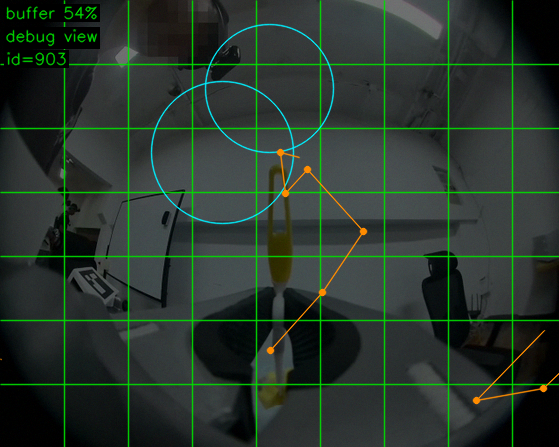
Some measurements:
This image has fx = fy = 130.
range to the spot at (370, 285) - 0.870 meters
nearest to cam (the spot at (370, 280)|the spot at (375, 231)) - the spot at (370, 280)
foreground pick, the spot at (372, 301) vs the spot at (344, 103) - the spot at (372, 301)
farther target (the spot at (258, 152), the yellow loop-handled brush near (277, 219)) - the spot at (258, 152)
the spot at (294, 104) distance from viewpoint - 1.481 meters
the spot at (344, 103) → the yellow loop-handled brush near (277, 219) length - 1.934 meters
